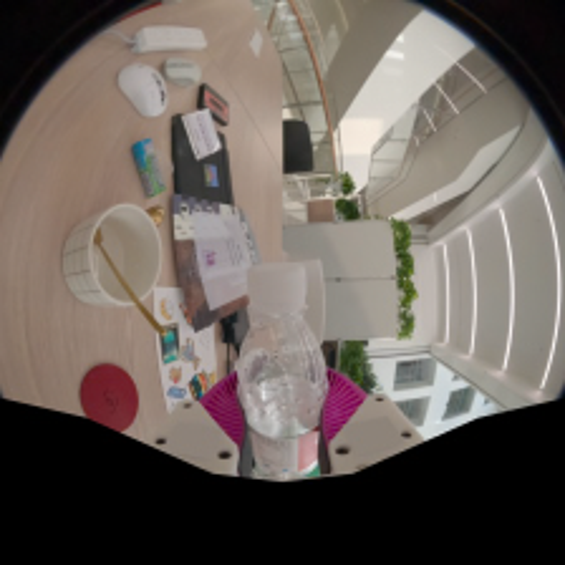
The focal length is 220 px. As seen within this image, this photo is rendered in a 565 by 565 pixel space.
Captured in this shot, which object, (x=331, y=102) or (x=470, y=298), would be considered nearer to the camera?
(x=331, y=102)

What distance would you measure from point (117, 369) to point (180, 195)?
0.251 metres

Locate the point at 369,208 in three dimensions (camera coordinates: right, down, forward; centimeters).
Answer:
(272.0, -232.6, 637.2)

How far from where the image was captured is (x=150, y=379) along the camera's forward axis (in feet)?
0.727

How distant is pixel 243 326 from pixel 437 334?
24.643 ft

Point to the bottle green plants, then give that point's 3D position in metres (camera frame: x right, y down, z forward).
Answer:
(399, 266), at (1.482, -0.194, 2.543)

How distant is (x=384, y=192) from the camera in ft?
18.562

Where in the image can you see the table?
(76,177)

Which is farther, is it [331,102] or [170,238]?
[331,102]

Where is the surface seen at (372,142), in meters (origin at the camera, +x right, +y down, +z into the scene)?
(1.659, -2.612, 3.288)

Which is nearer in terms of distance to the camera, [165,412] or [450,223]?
[165,412]

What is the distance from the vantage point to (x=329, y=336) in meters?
2.688

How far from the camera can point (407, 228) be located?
8.162 feet

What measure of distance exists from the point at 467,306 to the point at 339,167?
4.973 metres

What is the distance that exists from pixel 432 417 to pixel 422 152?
725.3cm

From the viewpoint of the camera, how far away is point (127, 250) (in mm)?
178

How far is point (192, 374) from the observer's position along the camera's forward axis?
31.0cm

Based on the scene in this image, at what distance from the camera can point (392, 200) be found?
544.0 cm

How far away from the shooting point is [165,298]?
0.883ft
